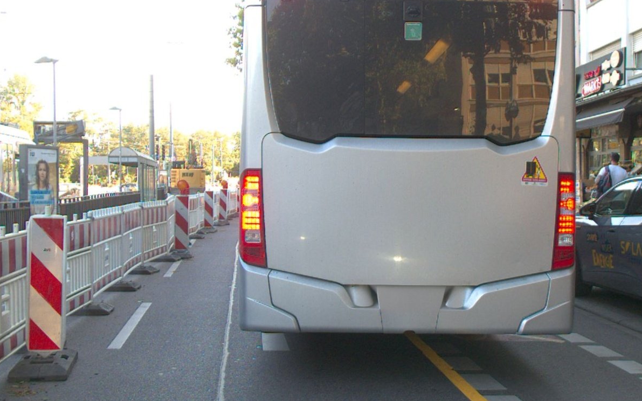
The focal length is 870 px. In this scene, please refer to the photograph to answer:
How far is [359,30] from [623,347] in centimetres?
408

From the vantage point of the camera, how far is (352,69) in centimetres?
622

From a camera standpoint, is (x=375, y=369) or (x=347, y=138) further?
(x=347, y=138)

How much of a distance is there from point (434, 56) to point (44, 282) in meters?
3.48

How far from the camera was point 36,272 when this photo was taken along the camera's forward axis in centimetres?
693

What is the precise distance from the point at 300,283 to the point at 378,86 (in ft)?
4.82

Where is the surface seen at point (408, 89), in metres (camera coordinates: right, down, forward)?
(0.63, -0.76, 6.25)

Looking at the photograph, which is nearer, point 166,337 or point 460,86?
point 460,86

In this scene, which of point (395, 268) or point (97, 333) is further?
point (97, 333)

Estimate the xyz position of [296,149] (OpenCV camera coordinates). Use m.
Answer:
(-0.18, -0.35, 6.21)

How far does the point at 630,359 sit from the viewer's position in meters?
7.66

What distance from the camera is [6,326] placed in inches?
265

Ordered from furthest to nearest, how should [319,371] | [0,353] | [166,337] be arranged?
[166,337] → [0,353] → [319,371]

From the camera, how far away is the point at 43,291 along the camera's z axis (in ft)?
22.8

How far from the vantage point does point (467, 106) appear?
6.28 meters

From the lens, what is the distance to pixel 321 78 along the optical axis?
6.30 metres

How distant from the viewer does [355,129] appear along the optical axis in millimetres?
6264

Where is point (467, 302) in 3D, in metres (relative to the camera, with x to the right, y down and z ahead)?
(1.06, 0.70, 6.32)

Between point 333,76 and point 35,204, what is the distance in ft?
57.1

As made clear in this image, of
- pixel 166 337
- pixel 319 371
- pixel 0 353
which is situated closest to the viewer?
pixel 319 371

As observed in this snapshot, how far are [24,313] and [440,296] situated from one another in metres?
3.42

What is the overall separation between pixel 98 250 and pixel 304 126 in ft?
16.0

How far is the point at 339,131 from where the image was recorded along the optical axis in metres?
6.31
